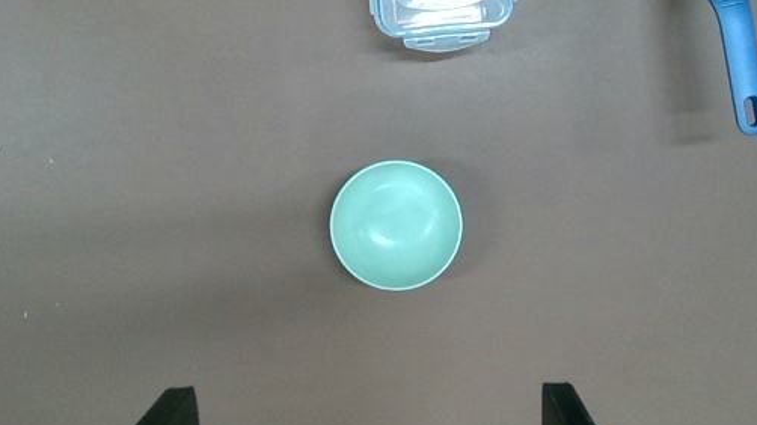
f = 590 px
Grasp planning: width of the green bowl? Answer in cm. approx. 14.1 cm
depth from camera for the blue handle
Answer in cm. approx. 53.2 cm
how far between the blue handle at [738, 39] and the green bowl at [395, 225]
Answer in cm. approx. 37.6 cm
